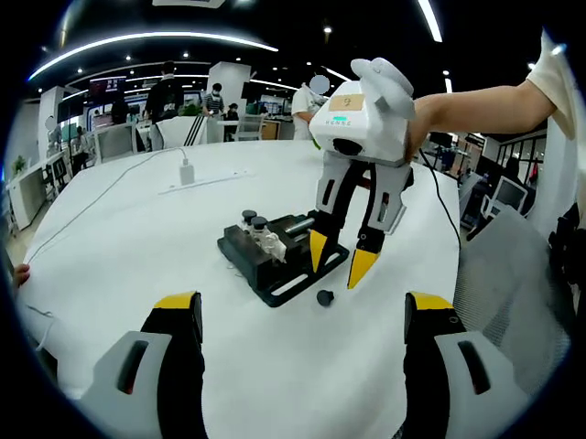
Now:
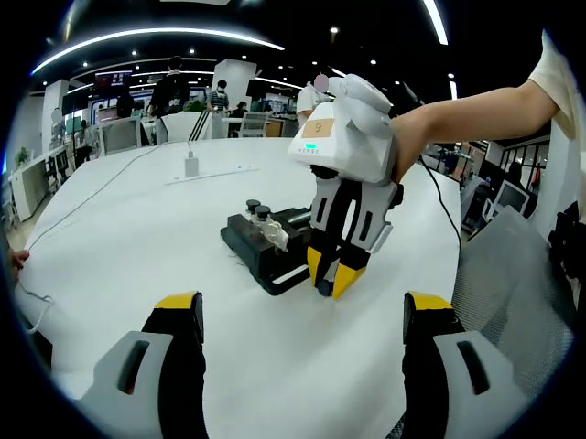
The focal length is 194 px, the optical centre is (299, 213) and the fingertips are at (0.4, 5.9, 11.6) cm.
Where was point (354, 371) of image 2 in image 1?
[355, 377]
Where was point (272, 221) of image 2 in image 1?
[269, 233]
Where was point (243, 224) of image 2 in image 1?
[239, 236]
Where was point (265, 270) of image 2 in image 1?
[264, 282]
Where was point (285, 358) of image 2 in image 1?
[285, 368]
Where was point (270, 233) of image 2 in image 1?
[267, 245]
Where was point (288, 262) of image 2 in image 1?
[287, 272]
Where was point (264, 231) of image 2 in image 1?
[261, 243]
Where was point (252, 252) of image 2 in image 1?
[250, 265]
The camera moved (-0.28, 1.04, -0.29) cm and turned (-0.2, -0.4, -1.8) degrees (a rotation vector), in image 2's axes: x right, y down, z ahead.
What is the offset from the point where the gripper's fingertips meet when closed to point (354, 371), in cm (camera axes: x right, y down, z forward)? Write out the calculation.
In image 1: (355, 377)
Lens distortion: too large to triangulate
Depth by eye ≈ 12.4 cm
Right of the camera ≈ 4.9 cm
Down from the camera ≈ 14.1 cm
From the fingertips = (right, down, depth) - fingertips = (4.9, 14.1, 12.4) - (0.4, 5.9, 11.6) = (4.5, 8.2, 0.8) cm
If I closed now, would that point be between the fingertips? no
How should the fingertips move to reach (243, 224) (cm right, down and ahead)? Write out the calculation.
In image 1: (239, 236)
Lens distortion: small
Without the rotation = (239, 236) rotated by (0.2, 0.4, 1.8) degrees = (240, 233)
Shift in y = 233 - 224 = 9 px, too small to triangulate
Depth by eye ≈ 23.5 cm
Right of the camera ≈ -7.0 cm
Down from the camera ≈ 1.4 cm
From the fingertips = (right, down, depth) - fingertips = (-7.0, 1.4, 23.5) - (0.4, 5.9, 11.6) = (-7.4, -4.5, 11.9) cm
If I closed now, would that point be between the fingertips? no
